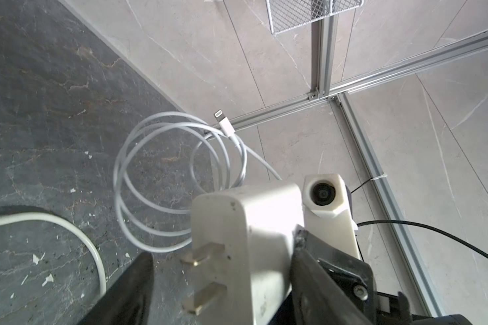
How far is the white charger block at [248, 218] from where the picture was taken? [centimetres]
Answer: 7.4
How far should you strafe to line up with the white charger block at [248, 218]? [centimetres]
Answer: 0.9 to the right
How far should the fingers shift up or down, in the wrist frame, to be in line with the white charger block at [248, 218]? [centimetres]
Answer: 3.3 up
